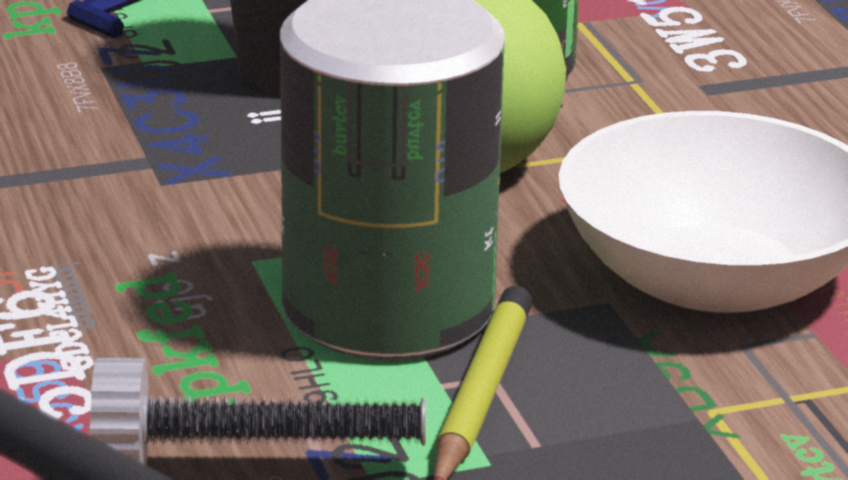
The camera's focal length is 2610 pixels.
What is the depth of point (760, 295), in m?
0.886
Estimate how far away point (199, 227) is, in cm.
96.2
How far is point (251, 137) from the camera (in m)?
1.027
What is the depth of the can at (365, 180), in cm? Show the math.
Actual span ~ 7.2 cm
Endpoints: (281, 180), (498, 180)
Span in pixels = 498 - 281 = 217 px
Distance from the camera = focal length * actual span / span in pixels = 2610 * 7.2 / 217 = 86.6 cm
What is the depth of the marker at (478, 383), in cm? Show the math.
Actual span ~ 1.1 cm
Endpoints: (465, 377), (495, 391)
Span in pixels = sqrt((495 - 465)**2 + (391 - 377)**2) = 33 px
Distance from the camera = focal length * actual span / span in pixels = 2610 * 1.1 / 33 = 87.0 cm
